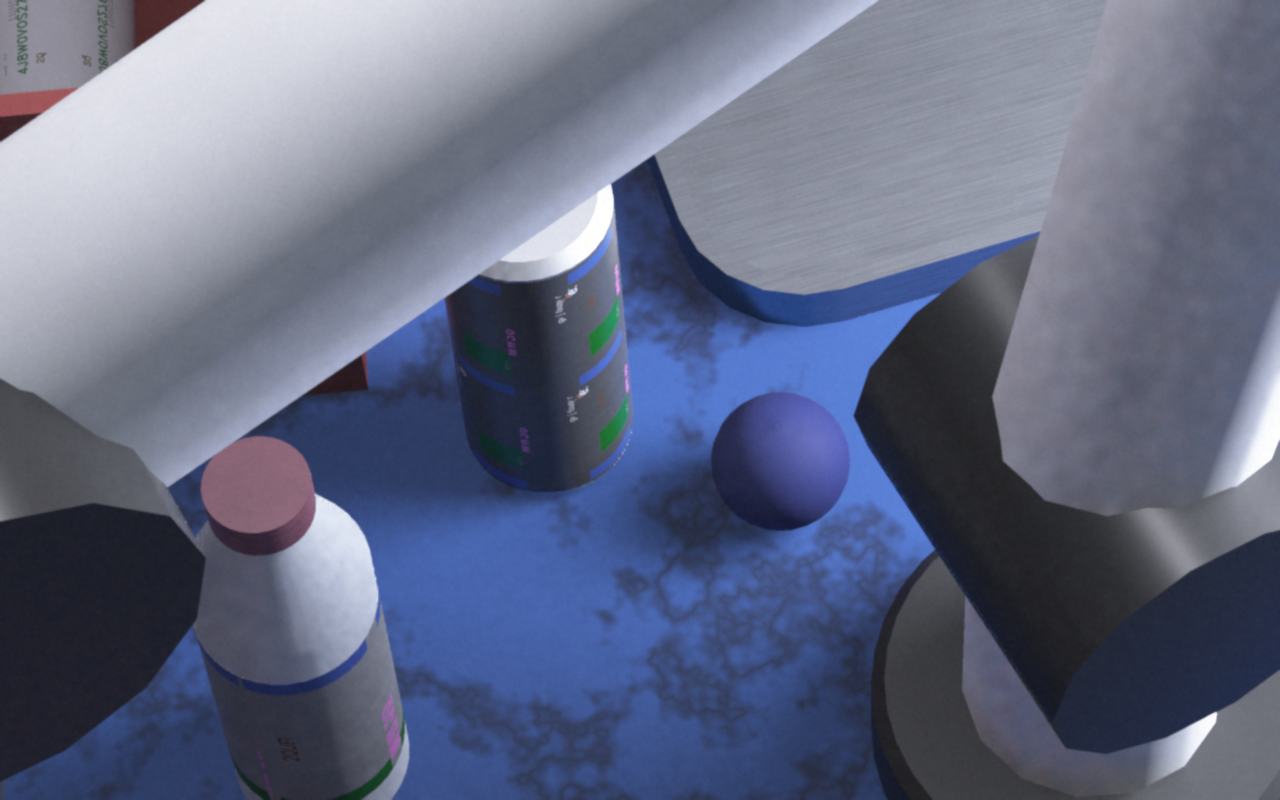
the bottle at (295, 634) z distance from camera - 1.24 m
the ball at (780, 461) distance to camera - 1.36 m
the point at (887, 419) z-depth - 1.22 m
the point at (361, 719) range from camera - 1.30 m
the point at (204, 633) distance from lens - 1.26 m
